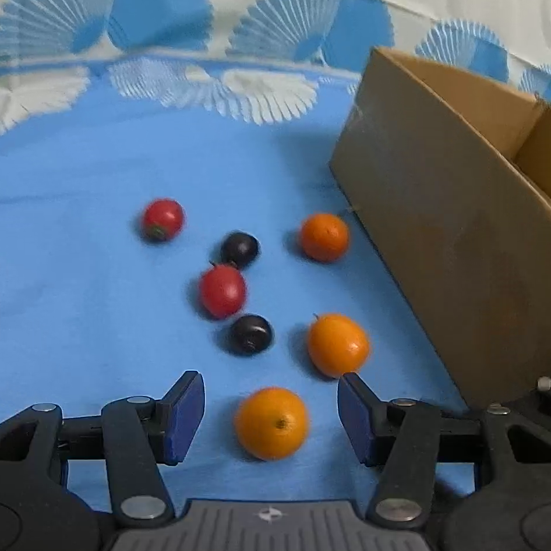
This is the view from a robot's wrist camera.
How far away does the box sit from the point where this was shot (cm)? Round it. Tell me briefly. 24 centimetres, roughly.
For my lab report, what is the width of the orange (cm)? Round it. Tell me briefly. That'd be about 4 centimetres.
